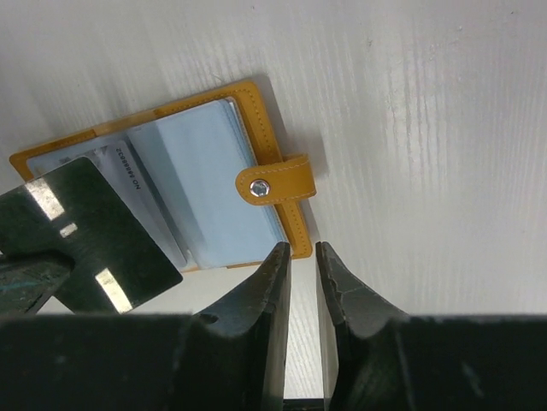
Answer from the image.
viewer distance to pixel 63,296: 19 centimetres.
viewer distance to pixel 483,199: 19 centimetres.
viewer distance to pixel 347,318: 7 centimetres.
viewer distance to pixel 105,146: 22 centimetres.
